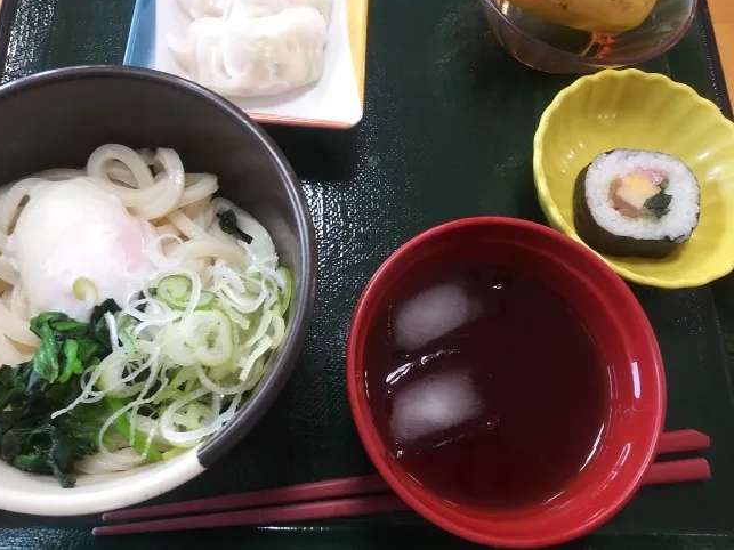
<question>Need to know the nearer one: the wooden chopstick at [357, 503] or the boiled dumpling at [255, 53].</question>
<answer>wooden chopstick</answer>
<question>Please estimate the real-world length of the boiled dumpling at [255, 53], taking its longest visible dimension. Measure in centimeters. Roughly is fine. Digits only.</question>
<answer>7</answer>
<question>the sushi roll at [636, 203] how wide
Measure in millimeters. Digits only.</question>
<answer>51</answer>
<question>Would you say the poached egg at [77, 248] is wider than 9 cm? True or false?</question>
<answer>False.</answer>
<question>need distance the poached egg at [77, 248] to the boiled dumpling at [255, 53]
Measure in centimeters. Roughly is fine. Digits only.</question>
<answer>13</answer>
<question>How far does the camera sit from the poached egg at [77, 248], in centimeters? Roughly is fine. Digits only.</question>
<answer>33</answer>
